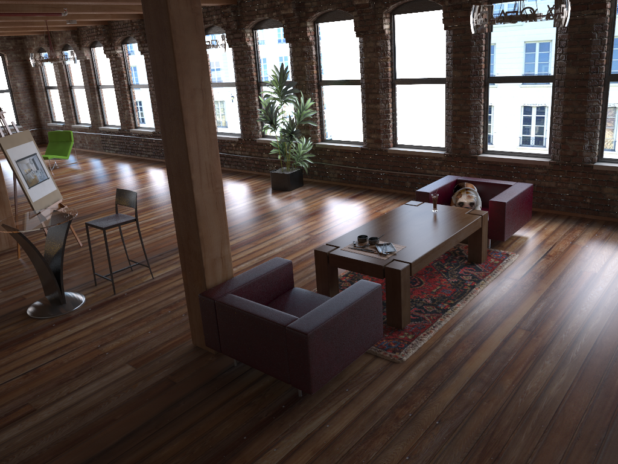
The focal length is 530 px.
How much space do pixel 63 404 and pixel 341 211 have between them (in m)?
4.69

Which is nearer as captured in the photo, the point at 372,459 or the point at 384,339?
the point at 372,459

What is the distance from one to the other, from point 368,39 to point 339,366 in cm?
578

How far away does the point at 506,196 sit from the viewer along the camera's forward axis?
5812 millimetres

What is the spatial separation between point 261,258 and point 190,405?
2.63 metres

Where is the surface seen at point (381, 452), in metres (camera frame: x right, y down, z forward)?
(0.43, 1.44, 3.14)

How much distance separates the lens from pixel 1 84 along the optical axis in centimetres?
1538

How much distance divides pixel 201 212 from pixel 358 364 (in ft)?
5.34

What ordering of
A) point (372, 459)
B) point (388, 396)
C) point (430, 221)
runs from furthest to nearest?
point (430, 221) → point (388, 396) → point (372, 459)

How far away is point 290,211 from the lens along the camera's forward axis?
25.9ft

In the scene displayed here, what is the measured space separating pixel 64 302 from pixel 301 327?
2974mm

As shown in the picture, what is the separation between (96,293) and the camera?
5584 millimetres

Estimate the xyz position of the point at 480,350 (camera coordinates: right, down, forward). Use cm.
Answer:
(131, 109, 408)

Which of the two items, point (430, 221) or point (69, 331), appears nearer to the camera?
point (69, 331)

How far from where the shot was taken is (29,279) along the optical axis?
20.0 ft

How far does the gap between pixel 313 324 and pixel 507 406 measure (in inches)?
53.3

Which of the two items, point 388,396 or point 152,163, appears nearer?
point 388,396

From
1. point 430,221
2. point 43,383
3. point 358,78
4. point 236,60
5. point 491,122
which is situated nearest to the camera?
point 43,383

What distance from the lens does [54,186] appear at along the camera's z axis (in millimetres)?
6821

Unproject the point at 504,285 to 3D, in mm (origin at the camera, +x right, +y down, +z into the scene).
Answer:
(1861, 745, 5097)

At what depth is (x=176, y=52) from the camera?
3628 mm

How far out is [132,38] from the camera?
12.2 m

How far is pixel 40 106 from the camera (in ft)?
52.0
